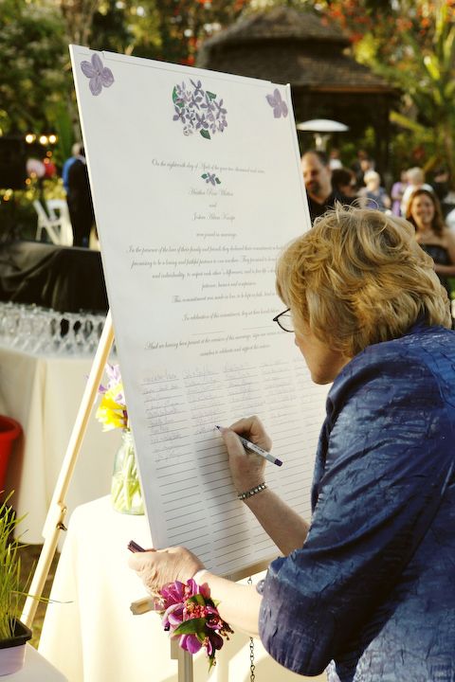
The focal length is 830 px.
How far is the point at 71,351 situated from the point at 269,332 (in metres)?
2.00

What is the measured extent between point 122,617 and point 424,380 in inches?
44.6

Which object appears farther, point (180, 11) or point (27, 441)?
point (180, 11)

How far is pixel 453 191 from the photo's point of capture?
64.3 feet

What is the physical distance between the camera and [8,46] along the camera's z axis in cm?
1565

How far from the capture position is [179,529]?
164cm

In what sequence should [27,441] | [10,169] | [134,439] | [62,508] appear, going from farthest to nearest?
[10,169] → [27,441] → [62,508] → [134,439]

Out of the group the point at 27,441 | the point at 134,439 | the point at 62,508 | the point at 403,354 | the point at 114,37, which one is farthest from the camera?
the point at 114,37

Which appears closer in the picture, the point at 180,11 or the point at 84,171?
the point at 84,171

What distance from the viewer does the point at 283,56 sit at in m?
16.9

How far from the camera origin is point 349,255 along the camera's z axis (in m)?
1.30

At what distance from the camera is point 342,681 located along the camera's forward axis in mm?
1284

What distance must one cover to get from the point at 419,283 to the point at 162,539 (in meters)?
0.71

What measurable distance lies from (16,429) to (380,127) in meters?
14.7

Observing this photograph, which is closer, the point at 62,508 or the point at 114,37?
the point at 62,508

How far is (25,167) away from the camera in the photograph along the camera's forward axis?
729 cm

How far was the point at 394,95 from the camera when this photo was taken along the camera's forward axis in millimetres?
16484

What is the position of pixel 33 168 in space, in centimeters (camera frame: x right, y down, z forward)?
(-243, -217, 1041)

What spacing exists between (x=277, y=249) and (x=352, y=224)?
28.5 inches

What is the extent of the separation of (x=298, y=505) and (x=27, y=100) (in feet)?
50.5

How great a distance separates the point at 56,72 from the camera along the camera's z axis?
1571 centimetres

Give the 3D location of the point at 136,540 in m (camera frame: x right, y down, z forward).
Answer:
(-0.22, 0.49, 2.03)

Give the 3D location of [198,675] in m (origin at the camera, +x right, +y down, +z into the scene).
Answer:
(-0.07, 0.81, 2.01)
